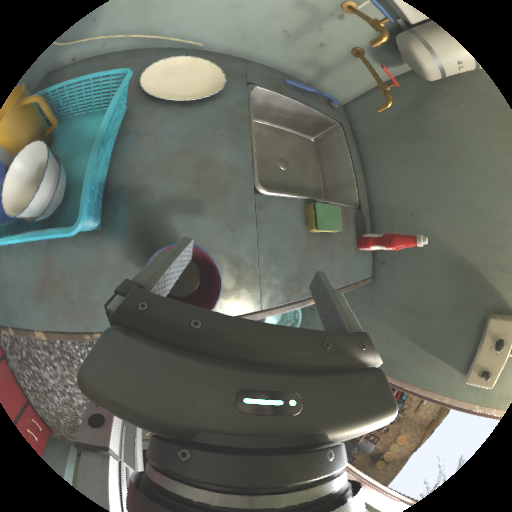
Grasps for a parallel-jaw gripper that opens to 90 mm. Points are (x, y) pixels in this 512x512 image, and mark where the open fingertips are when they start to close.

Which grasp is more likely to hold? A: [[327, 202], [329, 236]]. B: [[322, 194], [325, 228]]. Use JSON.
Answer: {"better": "A", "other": "finger_hits_object"}

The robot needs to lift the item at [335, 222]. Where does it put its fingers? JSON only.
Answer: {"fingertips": [[321, 201], [326, 236]]}

